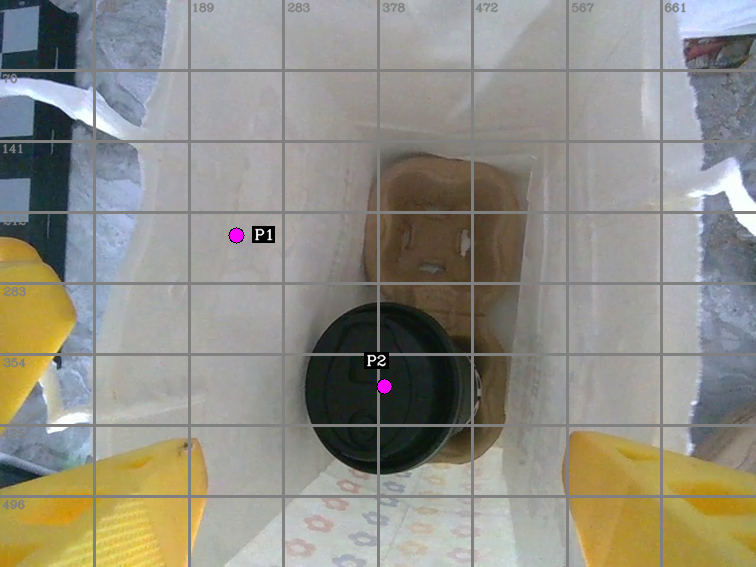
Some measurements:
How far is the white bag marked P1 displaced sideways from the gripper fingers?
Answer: 54 millimetres to the left
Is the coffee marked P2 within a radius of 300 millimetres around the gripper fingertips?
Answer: yes
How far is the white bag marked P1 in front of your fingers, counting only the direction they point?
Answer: approximately 94 millimetres
